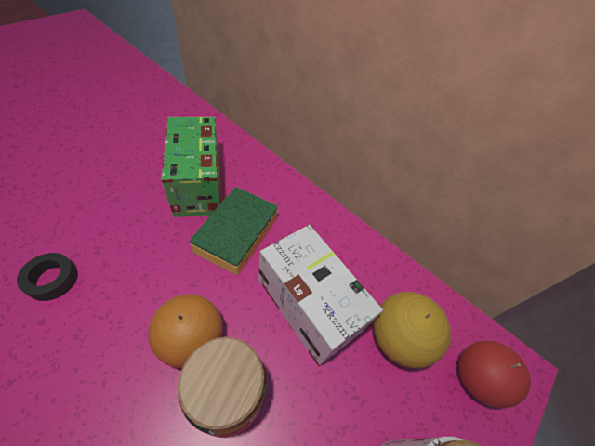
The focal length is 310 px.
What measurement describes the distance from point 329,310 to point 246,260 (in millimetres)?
144

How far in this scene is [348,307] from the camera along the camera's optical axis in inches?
12.50

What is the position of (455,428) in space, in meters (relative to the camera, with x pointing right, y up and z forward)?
(0.167, -0.218, 0.332)

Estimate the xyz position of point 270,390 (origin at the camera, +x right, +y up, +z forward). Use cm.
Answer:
(-2.9, -17.7, 33.1)

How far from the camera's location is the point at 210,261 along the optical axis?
407 mm

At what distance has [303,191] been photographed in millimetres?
502

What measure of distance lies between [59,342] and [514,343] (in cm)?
53.3

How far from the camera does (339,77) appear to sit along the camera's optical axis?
0.658m

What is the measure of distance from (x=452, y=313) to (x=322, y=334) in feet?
0.694

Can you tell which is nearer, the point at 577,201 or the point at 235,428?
the point at 235,428

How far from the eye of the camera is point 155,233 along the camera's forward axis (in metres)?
0.424

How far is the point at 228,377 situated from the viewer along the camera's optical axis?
247 millimetres

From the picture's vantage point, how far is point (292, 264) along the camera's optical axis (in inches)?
13.31

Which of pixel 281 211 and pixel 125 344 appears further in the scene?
pixel 281 211

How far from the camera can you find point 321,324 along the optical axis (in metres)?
0.303

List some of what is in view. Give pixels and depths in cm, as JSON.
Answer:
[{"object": "sponge", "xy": [234, 229], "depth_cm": 40.7}, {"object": "box", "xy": [191, 166], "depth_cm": 39.8}]

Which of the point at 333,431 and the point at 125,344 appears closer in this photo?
the point at 333,431

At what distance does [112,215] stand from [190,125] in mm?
164
